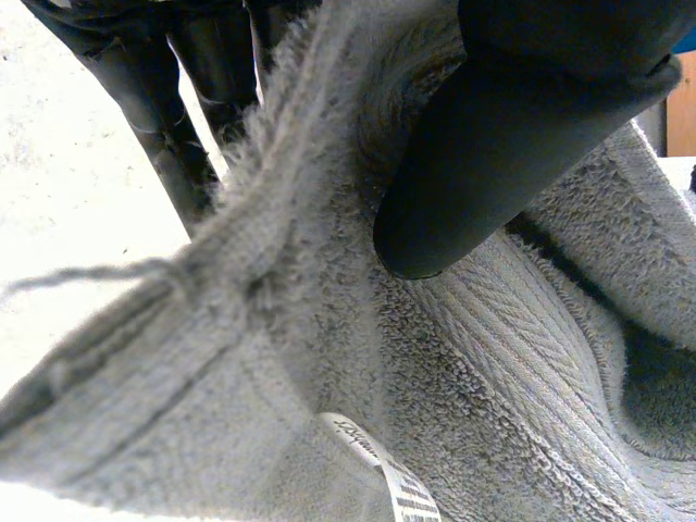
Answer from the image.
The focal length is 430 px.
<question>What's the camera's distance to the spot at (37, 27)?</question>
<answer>It's about 537 millimeters away.</answer>
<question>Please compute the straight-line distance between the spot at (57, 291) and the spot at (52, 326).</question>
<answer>They're about 51 millimeters apart.</answer>
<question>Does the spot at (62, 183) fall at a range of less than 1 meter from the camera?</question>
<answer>yep</answer>
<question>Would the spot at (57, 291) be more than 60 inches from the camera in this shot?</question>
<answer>nope</answer>
